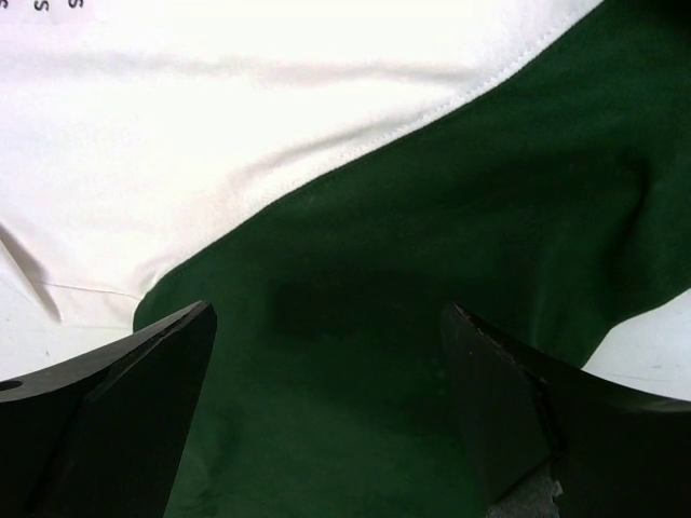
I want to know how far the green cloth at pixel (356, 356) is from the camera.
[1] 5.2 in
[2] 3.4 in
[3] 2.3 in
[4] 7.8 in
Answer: [4]
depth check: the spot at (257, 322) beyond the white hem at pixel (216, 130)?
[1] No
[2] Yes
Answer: [2]
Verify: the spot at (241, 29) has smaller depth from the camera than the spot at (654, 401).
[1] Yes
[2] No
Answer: [2]
